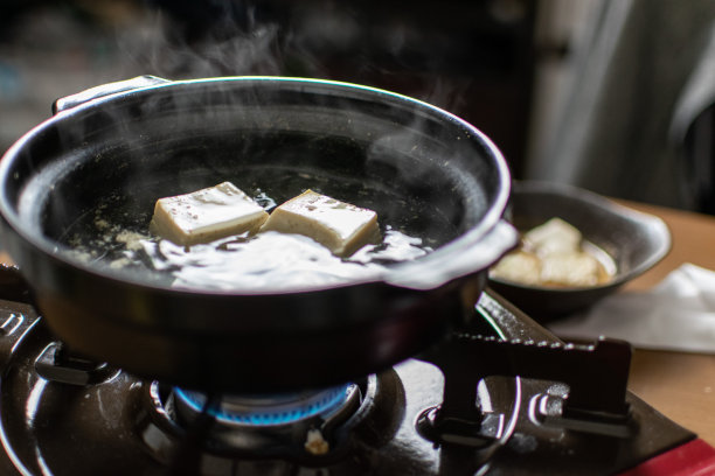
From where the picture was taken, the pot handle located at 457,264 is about 0.445 m away.
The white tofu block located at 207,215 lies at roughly 0.559 m from the camera.
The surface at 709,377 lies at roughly 0.676 m from the camera.
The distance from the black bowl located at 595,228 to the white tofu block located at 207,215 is 0.378 m.
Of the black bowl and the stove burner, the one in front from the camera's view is the stove burner.
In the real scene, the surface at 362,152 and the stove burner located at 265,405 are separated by 0.157 m, point to point.
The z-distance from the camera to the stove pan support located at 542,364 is 0.545 m.
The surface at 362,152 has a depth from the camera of 0.618 m.
